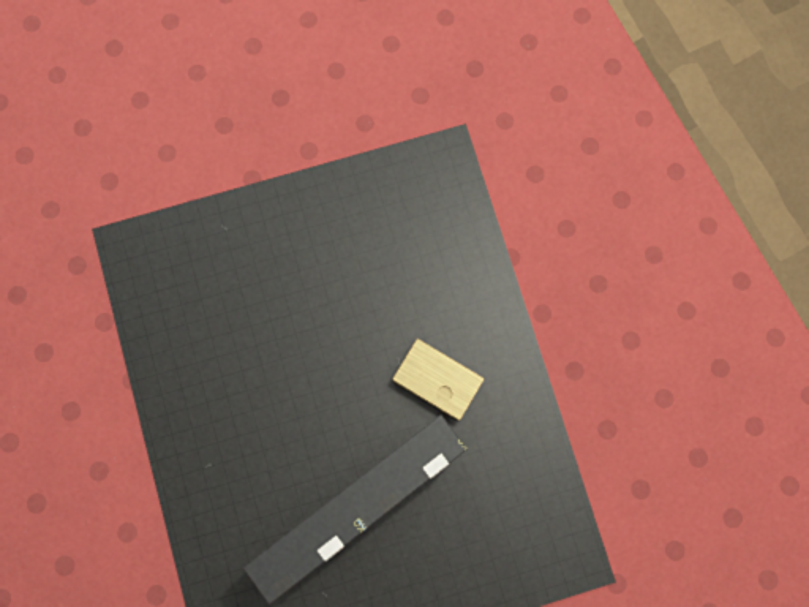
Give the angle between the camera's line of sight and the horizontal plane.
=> 80°.
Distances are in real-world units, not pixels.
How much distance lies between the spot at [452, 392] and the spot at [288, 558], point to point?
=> 18.6 cm.
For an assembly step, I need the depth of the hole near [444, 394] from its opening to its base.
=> 0.4 cm.
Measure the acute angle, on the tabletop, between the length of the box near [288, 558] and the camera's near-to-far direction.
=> 48°.
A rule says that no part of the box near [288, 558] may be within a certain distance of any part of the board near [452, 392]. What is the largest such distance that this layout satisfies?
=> 0.9 cm.
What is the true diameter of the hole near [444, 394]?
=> 1.3 cm.
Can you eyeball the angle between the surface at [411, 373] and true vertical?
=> 90°.
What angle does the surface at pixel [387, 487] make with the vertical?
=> 90°.
